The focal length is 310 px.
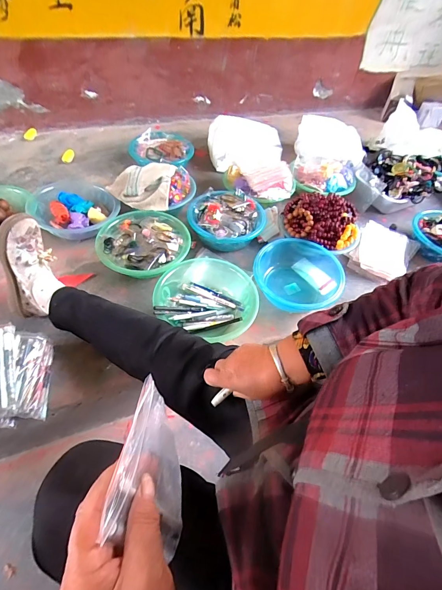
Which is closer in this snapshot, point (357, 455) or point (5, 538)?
point (357, 455)

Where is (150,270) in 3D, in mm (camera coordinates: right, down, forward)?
(-169, -59, 747)

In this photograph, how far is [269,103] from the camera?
1.527 meters

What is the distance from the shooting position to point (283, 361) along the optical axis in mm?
408

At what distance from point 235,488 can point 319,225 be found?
681 millimetres

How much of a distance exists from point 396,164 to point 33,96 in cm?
140.3

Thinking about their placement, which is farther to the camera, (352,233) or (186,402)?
(352,233)

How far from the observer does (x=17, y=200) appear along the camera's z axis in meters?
0.928

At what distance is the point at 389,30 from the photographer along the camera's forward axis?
1428 millimetres

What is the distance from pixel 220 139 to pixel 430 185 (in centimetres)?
75.0

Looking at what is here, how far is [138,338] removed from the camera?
1.925ft

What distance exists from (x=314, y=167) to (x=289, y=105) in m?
0.704

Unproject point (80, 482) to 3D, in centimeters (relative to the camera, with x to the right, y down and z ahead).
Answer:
(-15.6, 20.7, 34.2)

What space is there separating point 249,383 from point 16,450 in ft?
1.963

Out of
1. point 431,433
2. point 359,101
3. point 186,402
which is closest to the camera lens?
point 431,433

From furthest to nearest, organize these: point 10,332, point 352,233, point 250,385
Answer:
1. point 352,233
2. point 10,332
3. point 250,385

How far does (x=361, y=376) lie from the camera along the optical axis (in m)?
0.239

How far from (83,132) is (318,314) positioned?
52.65 inches

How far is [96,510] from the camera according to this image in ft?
0.676

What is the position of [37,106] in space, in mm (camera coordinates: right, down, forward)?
(-745, -767, 1258)

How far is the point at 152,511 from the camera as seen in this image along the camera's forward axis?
220mm

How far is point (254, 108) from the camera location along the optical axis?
1.572 metres

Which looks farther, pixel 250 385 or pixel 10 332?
pixel 10 332
